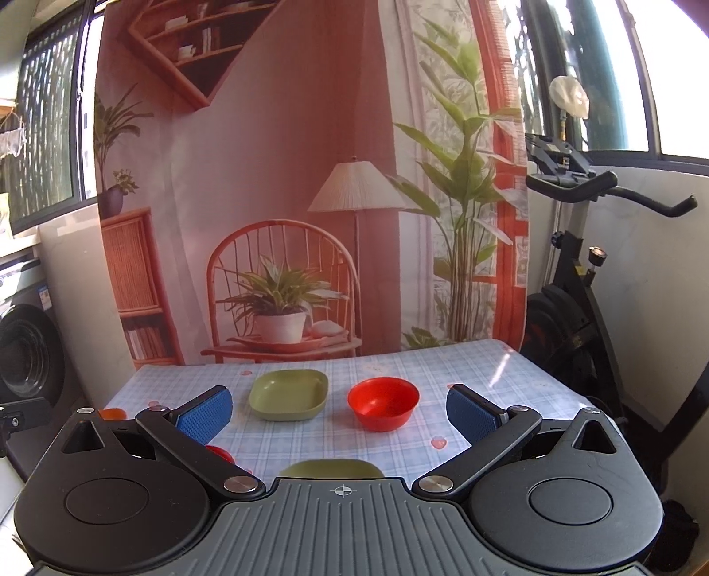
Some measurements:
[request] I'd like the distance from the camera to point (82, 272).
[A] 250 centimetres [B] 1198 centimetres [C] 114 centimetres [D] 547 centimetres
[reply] C
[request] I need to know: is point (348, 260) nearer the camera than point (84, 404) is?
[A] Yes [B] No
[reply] A
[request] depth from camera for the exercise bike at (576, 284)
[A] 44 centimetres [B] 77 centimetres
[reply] B
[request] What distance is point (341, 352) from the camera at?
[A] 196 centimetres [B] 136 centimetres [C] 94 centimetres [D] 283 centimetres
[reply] C
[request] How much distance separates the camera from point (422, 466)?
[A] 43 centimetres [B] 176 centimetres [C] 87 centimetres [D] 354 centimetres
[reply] A
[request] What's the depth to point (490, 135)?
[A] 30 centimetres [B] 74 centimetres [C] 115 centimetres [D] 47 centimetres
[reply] B
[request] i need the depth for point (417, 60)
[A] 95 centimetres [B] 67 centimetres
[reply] B
